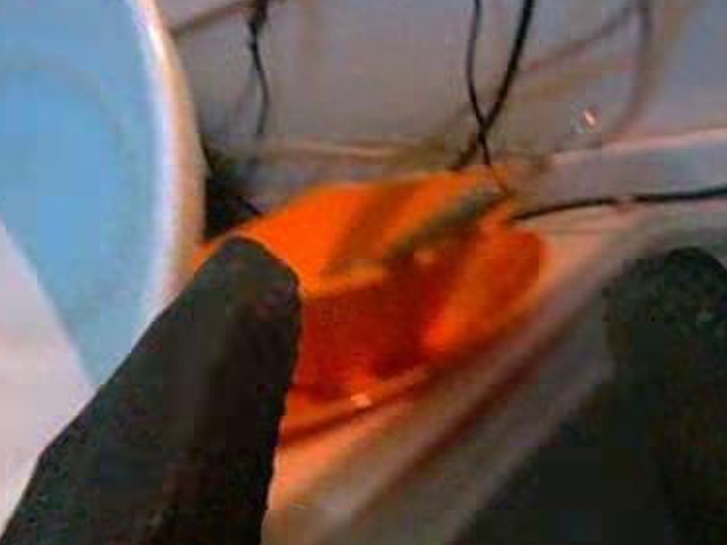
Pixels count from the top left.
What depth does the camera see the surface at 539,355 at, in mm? Approx. 329 mm
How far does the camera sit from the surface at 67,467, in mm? Approx. 66 mm
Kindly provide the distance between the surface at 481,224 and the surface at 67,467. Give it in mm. Approx. 256 mm
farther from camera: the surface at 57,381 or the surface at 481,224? The surface at 481,224
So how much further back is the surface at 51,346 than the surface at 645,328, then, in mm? Approx. 98 mm
